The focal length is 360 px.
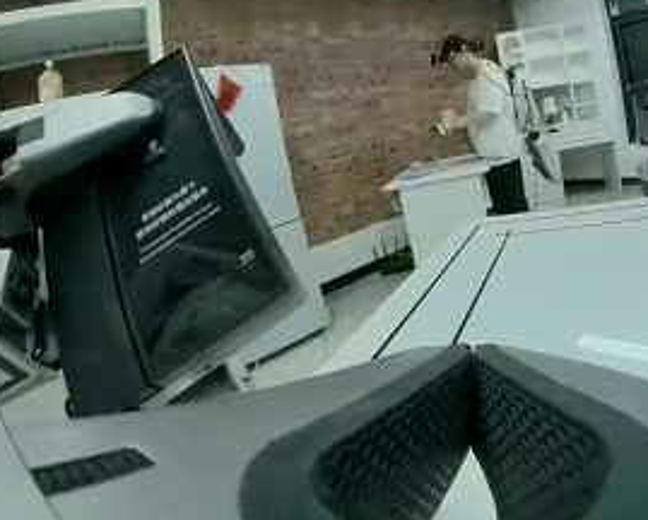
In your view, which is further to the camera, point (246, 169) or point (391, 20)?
point (391, 20)

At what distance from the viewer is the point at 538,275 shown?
0.430 meters

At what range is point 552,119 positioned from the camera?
300.8 centimetres

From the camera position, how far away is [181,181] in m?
0.200

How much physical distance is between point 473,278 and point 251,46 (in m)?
2.528

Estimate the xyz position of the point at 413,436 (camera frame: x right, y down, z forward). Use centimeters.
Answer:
(1.9, 4.5, 9.1)

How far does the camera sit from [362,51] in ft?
8.872

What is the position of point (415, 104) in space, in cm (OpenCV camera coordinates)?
(74.2, -135.8, 297.5)

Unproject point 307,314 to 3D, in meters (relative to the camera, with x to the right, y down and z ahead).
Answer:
(-0.096, 0.299, 2.179)

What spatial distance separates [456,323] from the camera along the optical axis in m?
0.403

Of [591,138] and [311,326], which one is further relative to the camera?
[591,138]

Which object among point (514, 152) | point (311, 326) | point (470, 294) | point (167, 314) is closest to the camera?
point (167, 314)

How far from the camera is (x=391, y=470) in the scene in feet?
0.284

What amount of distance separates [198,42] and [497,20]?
318.4 centimetres

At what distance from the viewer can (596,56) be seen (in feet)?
8.960

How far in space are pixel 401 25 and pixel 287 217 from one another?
2127 millimetres

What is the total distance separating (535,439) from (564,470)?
11 mm

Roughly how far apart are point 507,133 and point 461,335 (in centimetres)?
184.1

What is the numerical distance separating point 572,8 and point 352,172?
316.4 cm

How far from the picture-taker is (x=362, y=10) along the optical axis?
8.665 feet

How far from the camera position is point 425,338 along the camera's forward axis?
0.400 meters

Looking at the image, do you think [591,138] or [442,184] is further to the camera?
[591,138]

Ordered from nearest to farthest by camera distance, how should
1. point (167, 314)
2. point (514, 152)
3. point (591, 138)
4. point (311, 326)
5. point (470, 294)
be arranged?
1. point (167, 314)
2. point (470, 294)
3. point (514, 152)
4. point (311, 326)
5. point (591, 138)
